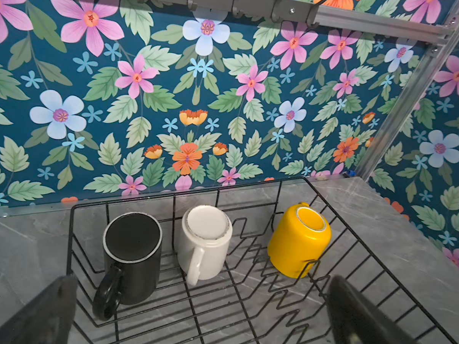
Question: Is this statement false or true: the black mug located at <133, 233> is not to the left of the yellow mug located at <301, 237>?
1. true
2. false
Answer: 2.

Question: Would shifting the yellow mug located at <301, 237> to the left, in the camera's view, reduce its clearance from the black mug located at <133, 233>?
1. yes
2. no
Answer: 1.

